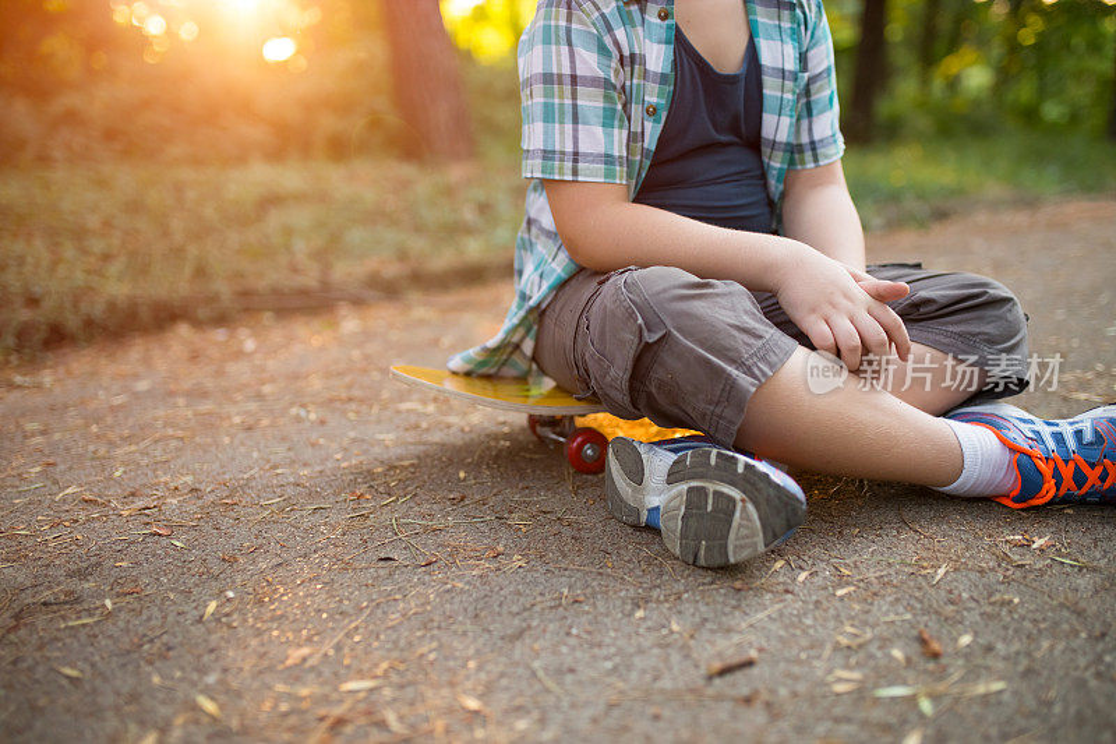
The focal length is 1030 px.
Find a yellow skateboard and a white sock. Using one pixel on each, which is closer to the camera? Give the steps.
Yellow skateboard: at (543, 412), depth ≈ 130.8 cm
White sock: at (981, 462), depth ≈ 113.8 cm
Comparison: 113.8 < 130.8
Closer to the camera: white sock
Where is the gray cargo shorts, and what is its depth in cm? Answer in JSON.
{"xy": [744, 339], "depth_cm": 107.2}
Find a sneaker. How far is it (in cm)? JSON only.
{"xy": [702, 499], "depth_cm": 104.5}
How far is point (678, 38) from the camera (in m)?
1.256
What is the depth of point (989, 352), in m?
1.217
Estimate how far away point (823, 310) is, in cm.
111.2
